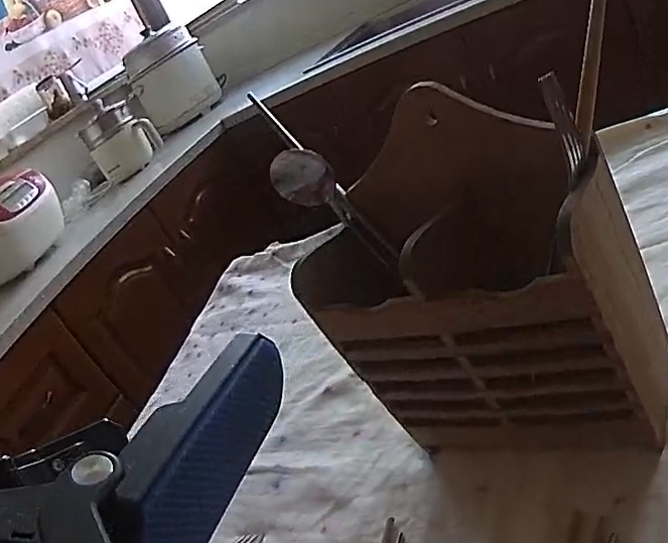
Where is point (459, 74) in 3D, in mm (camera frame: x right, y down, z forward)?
(268, -431, 1291)

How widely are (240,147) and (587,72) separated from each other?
4.931ft

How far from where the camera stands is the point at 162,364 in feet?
4.440

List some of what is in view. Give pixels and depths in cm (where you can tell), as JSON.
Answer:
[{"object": "metal spoon", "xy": [305, 175], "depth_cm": 31.9}, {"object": "wooden stick", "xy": [595, 14]}, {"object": "wooden utensil holder", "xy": [507, 326], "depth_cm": 25.0}]

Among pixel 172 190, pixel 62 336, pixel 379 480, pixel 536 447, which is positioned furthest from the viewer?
pixel 172 190

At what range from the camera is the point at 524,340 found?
250 millimetres

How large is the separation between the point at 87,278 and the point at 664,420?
3.916ft

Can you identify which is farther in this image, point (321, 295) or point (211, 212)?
point (211, 212)

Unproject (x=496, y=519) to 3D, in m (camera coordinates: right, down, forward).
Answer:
(0.073, 0.127, 0.290)

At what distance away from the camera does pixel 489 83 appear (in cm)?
127.5

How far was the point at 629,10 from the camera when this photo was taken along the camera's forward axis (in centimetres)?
104.8

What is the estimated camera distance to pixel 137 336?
1.318 metres

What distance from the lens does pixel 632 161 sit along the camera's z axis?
0.463m

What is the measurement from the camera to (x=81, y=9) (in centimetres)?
210.3

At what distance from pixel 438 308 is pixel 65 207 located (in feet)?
5.498

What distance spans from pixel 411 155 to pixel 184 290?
122.2 cm

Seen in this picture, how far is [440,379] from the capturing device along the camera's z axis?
29.9cm

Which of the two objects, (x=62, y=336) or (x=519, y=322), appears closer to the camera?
(x=519, y=322)
